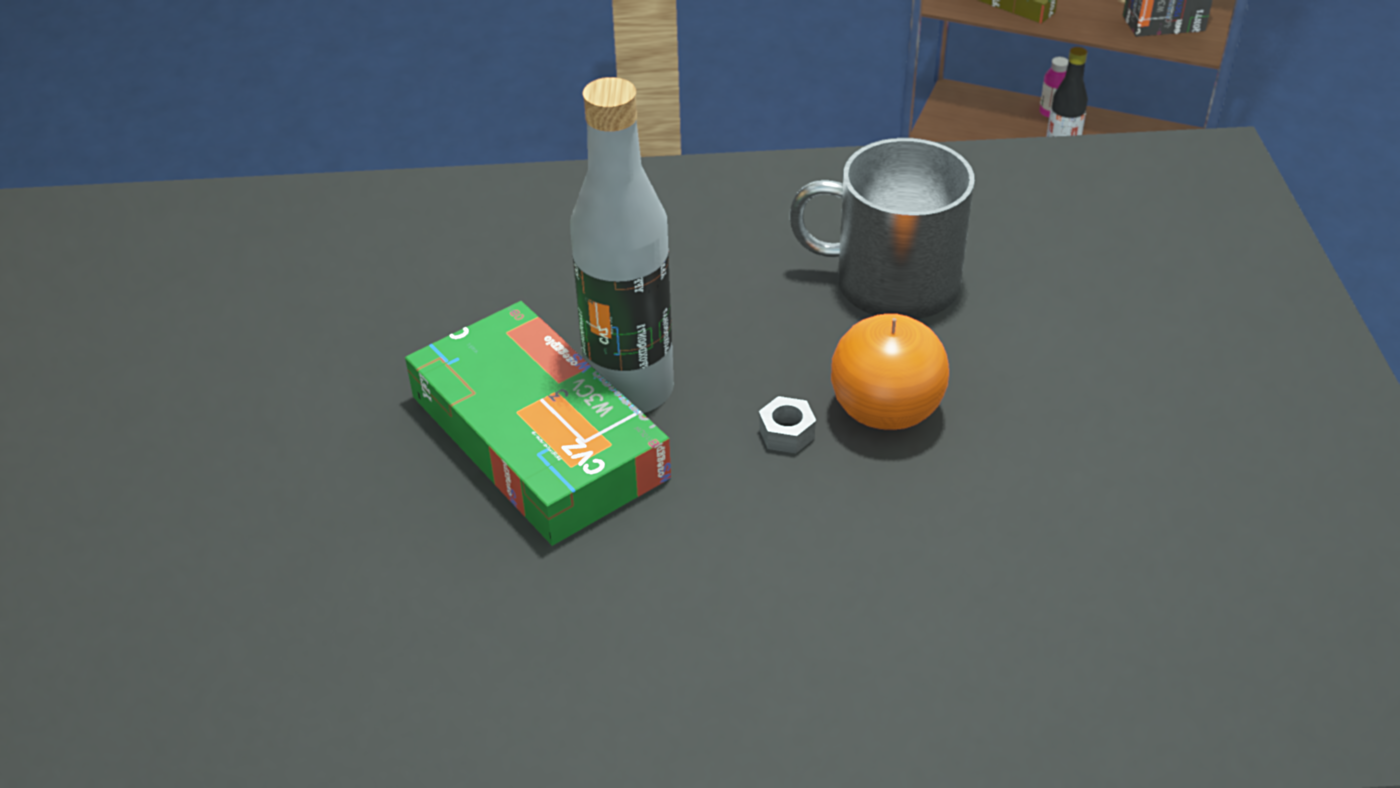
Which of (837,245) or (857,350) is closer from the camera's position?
(857,350)

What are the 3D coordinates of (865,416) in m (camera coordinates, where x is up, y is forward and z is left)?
(-0.014, 0.981, -0.105)

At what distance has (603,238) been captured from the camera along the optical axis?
92.7cm

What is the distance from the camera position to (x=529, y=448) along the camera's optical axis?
3.122 ft

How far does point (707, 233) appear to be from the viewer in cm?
116.4

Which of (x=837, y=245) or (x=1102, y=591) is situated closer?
(x=1102, y=591)

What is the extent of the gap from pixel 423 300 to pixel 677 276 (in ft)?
0.606

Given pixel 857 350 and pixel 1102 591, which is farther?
pixel 857 350

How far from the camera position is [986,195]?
1192 mm

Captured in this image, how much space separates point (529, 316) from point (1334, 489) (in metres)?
0.530

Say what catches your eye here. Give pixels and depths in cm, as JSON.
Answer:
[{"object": "bottle", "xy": [622, 254], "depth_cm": 93.1}, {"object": "nut", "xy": [787, 435], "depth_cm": 98.6}]

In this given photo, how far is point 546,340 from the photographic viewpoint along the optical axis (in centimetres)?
102.4

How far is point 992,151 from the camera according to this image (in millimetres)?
1234

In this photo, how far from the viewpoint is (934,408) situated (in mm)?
987

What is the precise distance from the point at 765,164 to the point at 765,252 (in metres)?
0.112

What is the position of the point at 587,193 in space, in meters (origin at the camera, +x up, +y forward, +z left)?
(0.120, 0.923, 0.067)

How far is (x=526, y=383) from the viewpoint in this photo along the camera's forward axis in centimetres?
99.4

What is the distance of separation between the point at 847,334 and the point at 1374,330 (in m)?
1.770
